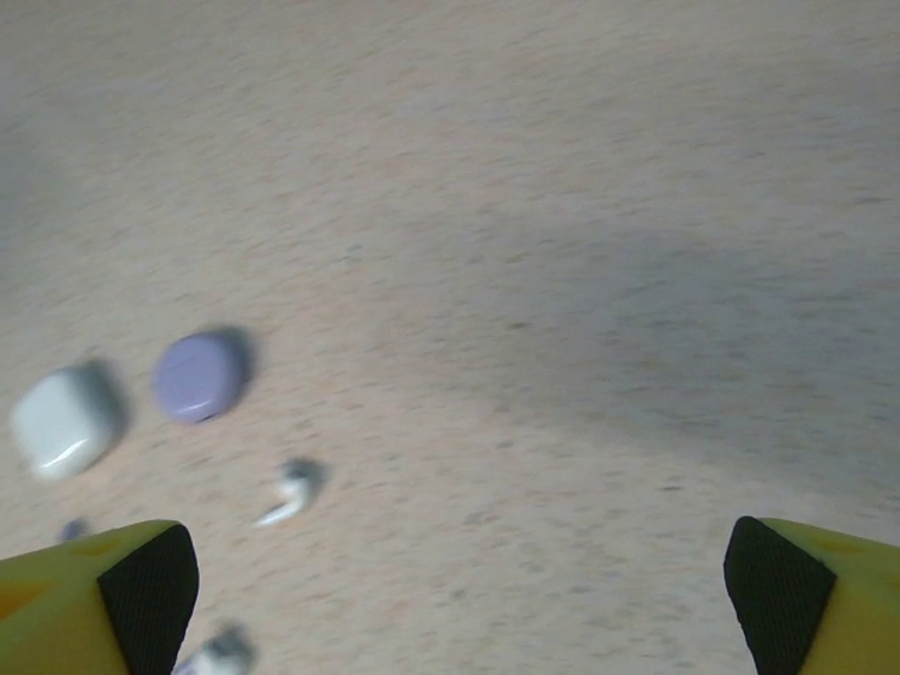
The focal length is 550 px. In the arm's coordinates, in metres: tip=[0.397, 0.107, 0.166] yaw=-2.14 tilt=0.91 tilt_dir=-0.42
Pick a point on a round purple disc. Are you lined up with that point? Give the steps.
Round purple disc: at (198, 378)
Where the gripper would land if lowered straight down: (528, 577)
Gap right in the image ≈ -0.160 m
Gap up in the image ≈ 0.095 m
Image right, in the arm's axes = (cos(yaw), sin(yaw)) = (cos(-2.14), sin(-2.14)) = (-0.539, -0.842)
Image up, in the arm's axes = (-sin(yaw), cos(yaw)) = (0.842, -0.539)
Move = gap right * image right + gap up * image up = -0.160 * (-0.539, -0.842) + 0.095 * (0.842, -0.539) = (0.166, 0.084) m
Goal = tip + move = (0.397, 0.107) + (0.166, 0.084) = (0.563, 0.191) m
Distance to move = sqrt(0.166^2 + 0.084^2) = 0.186 m
Lined up (within 0.02 m)? 0.186 >= 0.02, so no
